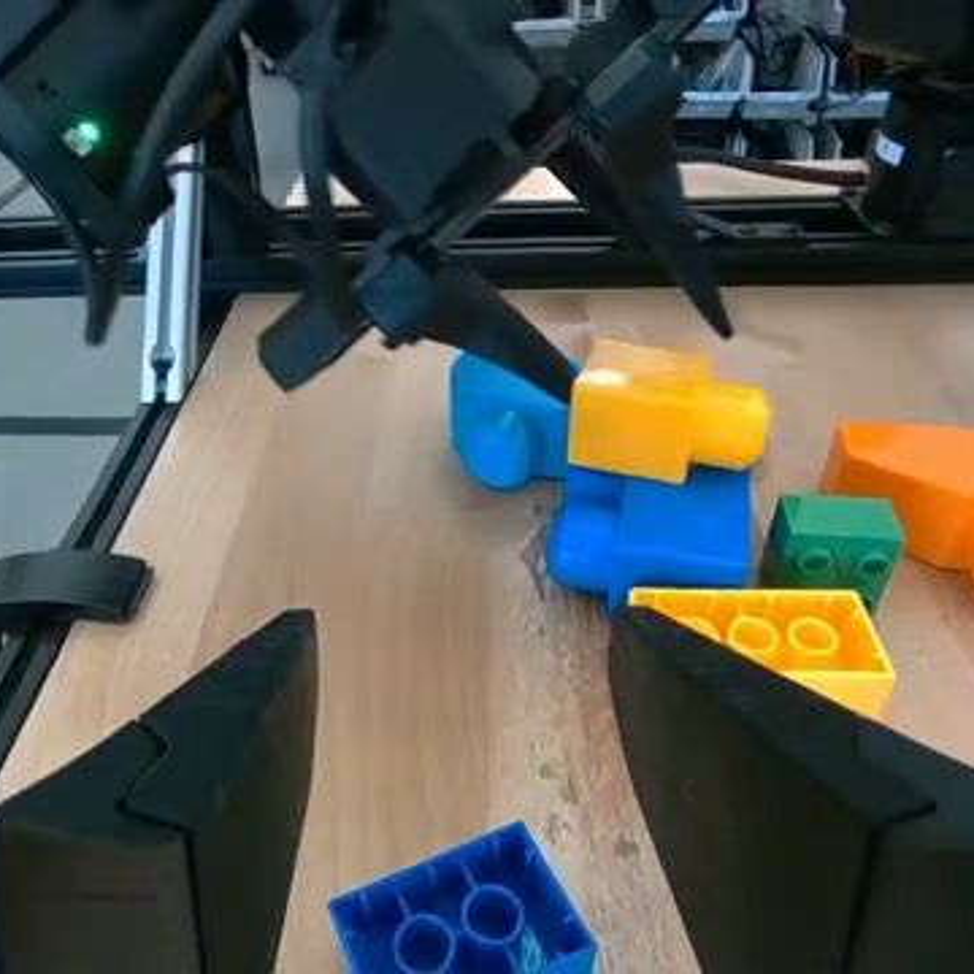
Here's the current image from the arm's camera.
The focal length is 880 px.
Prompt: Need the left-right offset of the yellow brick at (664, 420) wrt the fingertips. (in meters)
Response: 0.075 m to the right.

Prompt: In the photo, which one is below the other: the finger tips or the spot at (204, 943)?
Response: The spot at (204, 943).

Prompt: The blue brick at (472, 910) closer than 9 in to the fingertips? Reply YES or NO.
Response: YES.

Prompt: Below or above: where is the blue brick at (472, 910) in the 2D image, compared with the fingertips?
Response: Below.

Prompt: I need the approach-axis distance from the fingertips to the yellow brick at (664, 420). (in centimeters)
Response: 16.0 cm.

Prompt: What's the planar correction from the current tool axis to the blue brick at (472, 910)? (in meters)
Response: 0.009 m to the right / 0.094 m down.

